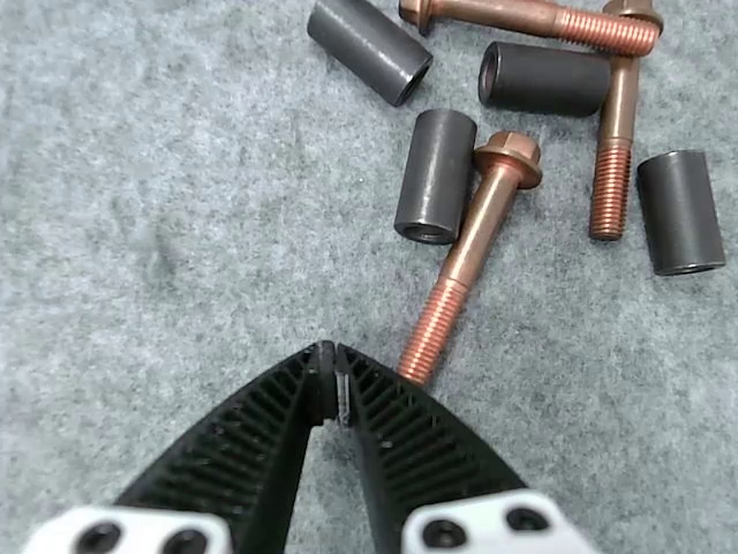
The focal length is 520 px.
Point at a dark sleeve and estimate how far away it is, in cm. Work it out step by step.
Position in the image: (437, 174)
Edge pixels: (425, 242), (452, 111)
Apparent span = √((452 − 425)² + (242 − 111)²) = 134 px
Actual span ≈ 3.6 cm
Distance from the camera = focal length × actual span ÷ apparent span = 520 × 3.6 ÷ 134 = 14.0 cm
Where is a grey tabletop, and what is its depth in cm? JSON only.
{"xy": [150, 207], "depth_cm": 14.9}
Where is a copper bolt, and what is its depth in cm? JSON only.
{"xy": [474, 253], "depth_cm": 14.4}
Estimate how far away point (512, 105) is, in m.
0.154
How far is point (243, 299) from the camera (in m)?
0.146
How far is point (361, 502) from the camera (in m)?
0.139
